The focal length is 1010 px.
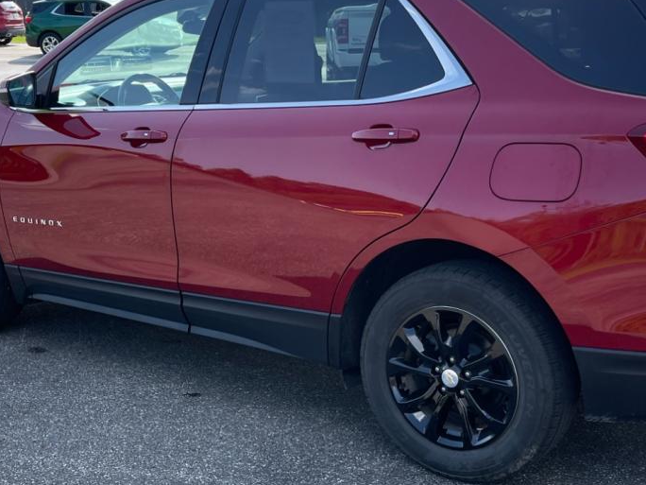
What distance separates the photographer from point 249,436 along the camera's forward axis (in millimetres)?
4188

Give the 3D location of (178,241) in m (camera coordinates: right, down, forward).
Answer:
(-0.63, 0.00, 4.40)

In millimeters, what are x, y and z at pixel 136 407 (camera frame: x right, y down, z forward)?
(-837, 741, 4477)

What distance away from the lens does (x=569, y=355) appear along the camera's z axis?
3.55 metres

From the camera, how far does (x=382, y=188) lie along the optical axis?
147 inches

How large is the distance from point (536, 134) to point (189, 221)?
159 cm

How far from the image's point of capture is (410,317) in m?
3.76

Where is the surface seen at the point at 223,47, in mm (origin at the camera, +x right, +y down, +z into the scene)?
(-427, -825, 4363)

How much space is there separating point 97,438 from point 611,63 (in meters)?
2.45

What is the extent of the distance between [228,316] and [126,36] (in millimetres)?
1439

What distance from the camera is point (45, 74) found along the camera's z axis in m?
4.89

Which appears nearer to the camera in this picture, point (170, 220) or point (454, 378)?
point (454, 378)

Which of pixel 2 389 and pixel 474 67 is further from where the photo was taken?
pixel 2 389

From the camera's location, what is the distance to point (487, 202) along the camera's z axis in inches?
138

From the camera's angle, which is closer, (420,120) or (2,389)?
(420,120)

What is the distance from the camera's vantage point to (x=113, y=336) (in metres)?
5.54

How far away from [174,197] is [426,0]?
135 centimetres

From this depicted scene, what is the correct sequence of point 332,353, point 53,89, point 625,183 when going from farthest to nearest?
point 53,89
point 332,353
point 625,183

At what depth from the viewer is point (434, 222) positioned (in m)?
3.61

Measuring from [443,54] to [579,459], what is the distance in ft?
5.39

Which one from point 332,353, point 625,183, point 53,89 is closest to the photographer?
point 625,183

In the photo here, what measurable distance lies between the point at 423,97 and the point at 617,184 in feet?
2.59

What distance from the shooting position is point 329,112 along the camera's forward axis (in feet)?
12.9
